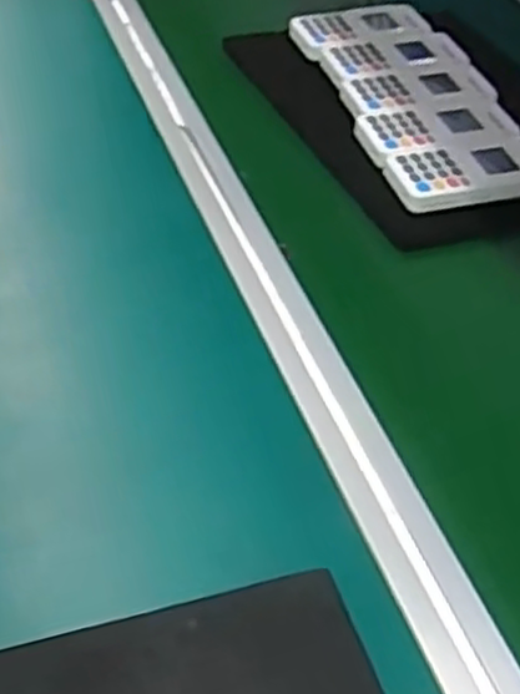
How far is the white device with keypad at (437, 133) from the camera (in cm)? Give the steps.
Endpoints: (360, 145), (503, 111)
True size ≈ 11.9 cm
Apparent size = √((503 − 360)² + (145 − 111)²) = 147 px
Focal length ≈ 900 px
Distance = focal length × true size ÷ apparent size = 900 × 11.9 ÷ 147 = 72.9 cm
